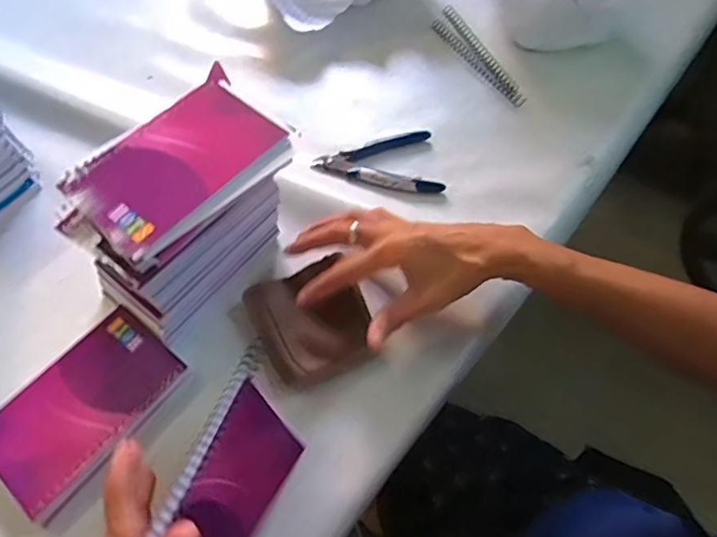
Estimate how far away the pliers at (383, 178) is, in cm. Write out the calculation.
Opposite edges: (311, 164), (428, 139)
Real span across the view ~ 11.5 cm
Span in the image = sqrt((428 - 311)**2 + (164 - 139)**2) = 120 px
Focal length ~ 560 px
Depth = focal length * real span / span in the image = 560 * 11.5 / 120 = 53.7 cm
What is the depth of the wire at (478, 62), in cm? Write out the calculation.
Opposite edges: (439, 16), (525, 101)
Real span across the view ~ 13.3 cm
Span in the image = sqrt((525 - 439)**2 + (101 - 16)**2) = 121 px
Depth = focal length * real span / span in the image = 560 * 13.3 / 121 = 61.6 cm
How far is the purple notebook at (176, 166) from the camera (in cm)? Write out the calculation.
Opposite edges: (76, 242), (257, 107)
Real span across the view ~ 14.9 cm
Span in the image = sqrt((257 - 76)**2 + (242 - 107)**2) = 226 px
Depth = focal length * real span / span in the image = 560 * 14.9 / 226 = 36.9 cm
